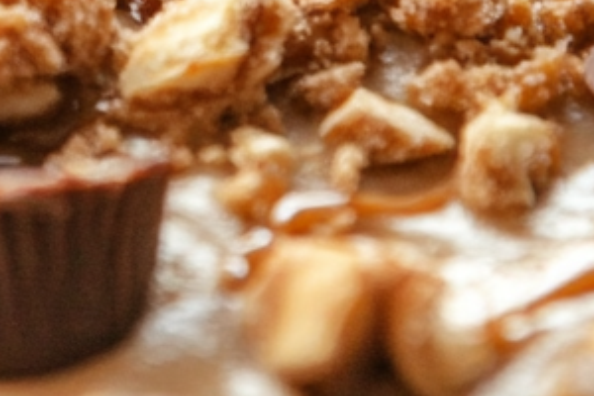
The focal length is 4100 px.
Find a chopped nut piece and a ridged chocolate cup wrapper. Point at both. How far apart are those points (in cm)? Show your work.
Chopped nut piece: pixel (210, 44), depth ≈ 41.5 cm
Ridged chocolate cup wrapper: pixel (18, 256), depth ≈ 38.4 cm
Difference in the image plane ≈ 2.6 cm
Depth difference = 41.5 - 38.4 = 3.1 cm
Total distance = sqrt(difference in the image plane^2 + depth difference^2) = sqrt(2.6^2 + 3.1^2) = 4.0 cm
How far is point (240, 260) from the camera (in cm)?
40.1
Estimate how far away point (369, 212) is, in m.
0.407
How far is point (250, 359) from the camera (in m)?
0.391
